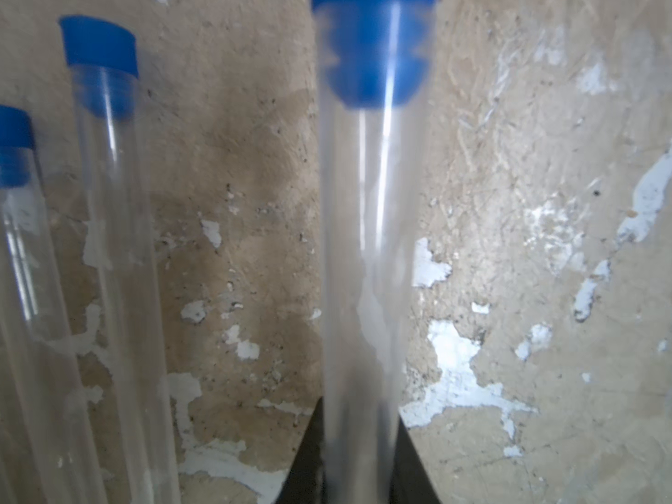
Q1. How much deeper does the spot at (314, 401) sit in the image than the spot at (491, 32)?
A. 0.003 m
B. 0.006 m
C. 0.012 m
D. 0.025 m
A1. D

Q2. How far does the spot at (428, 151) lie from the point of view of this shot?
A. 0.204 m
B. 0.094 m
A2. B

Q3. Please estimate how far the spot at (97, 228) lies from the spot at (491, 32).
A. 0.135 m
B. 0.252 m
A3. A

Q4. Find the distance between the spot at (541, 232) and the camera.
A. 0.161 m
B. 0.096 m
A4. B

